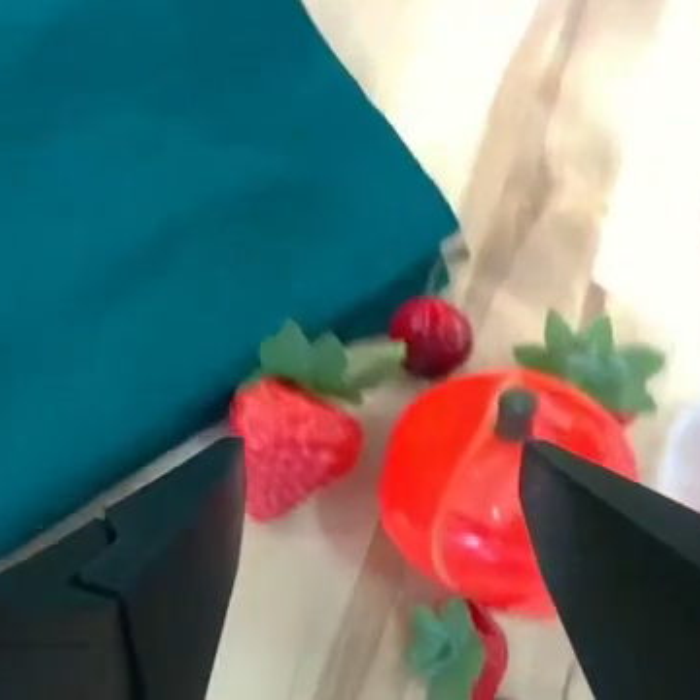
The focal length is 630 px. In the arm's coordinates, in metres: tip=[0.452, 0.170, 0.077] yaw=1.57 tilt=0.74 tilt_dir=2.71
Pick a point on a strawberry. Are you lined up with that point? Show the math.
Strawberry: pixel (290, 446)
Going straight down, the gripper lands at: (317, 486)
Gap right in the picture ≈ -0.007 m
Gap up in the picture ≈ 0.009 m
Picture right, in the arm's axes = (cos(yaw), sin(yaw)) = (cos(1.57), sin(1.57)) = (0.001, 1.000)
Picture up, in the arm's axes = (-sin(yaw), cos(yaw)) = (-1.000, 0.001)
Move = gap right × picture right + gap up × picture up = -0.007 × (0.001, 1.000) + 0.009 × (-1.000, 0.001) = (-0.009, -0.007) m
Target = tip + move = (0.452, 0.170) + (-0.009, -0.007) = (0.443, 0.163) m
Distance to move = √((-0.009)² + (-0.007)²) = 0.011 m
Lined up (within 0.02 m)? 0.011 < 0.02, so yes
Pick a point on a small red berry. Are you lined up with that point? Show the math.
Small red berry: pixel (434, 333)
Going straight down, the gripper lands at: (317, 486)
Gap right in the picture ≈ 0.034 m
Gap up in the picture ≈ 0.042 m
Picture right, in the arm's axes = (cos(yaw), sin(yaw)) = (cos(1.57), sin(1.57)) = (0.001, 1.000)
Picture up, in the arm's axes = (-sin(yaw), cos(yaw)) = (-1.000, 0.001)
Move = gap right × picture right + gap up × picture up = 0.034 × (0.001, 1.000) + 0.042 × (-1.000, 0.001) = (-0.042, 0.034) m
Target = tip + move = (0.452, 0.170) + (-0.042, 0.034) = (0.410, 0.204) m
Distance to move = √((-0.042)² + 0.034²) = 0.054 m
Lined up (within 0.02 m)? 0.054 ≥ 0.02, so no
